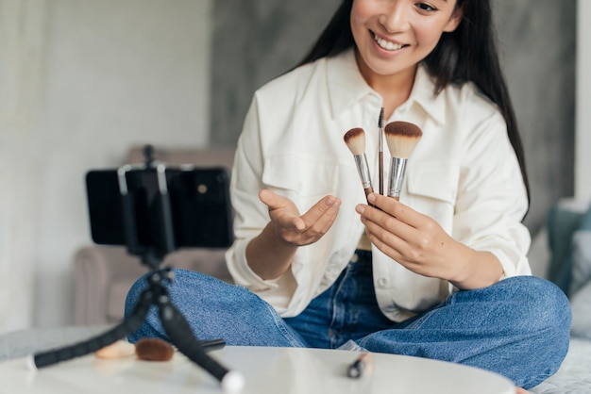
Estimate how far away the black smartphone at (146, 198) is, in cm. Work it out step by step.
Edges: (88, 213), (230, 204)
True size across the line of sight: about 15.1 cm
Apparent size = sqrt((230 - 88)^2 + (213 - 204)^2) = 142 px
Focal length: about 800 px
Depth = focal length * true size / apparent size = 800 * 15.1 / 142 = 85.1 cm
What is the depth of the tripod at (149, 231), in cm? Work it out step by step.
Edges: (224, 168), (224, 389)
True size across the line of sight: about 23.0 cm
Apparent size = 389 - 168 = 221 px
Depth = focal length * true size / apparent size = 800 * 23.0 / 221 = 83.3 cm
